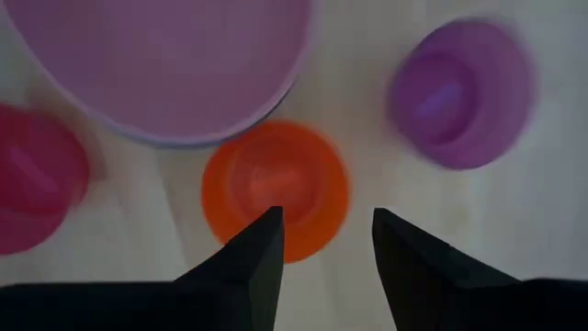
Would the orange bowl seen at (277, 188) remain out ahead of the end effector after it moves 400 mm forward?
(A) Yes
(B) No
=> B
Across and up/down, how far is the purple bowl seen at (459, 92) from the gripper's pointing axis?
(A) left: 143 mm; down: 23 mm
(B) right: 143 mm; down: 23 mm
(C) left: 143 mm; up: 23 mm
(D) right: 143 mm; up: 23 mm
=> D
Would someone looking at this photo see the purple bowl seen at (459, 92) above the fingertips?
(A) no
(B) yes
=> B
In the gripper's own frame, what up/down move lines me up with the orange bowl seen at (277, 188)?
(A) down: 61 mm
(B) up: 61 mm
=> A
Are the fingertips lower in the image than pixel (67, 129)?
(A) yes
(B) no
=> A
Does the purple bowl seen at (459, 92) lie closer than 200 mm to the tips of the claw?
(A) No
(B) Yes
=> A
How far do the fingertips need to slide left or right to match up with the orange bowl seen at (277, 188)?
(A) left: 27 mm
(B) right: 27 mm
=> A
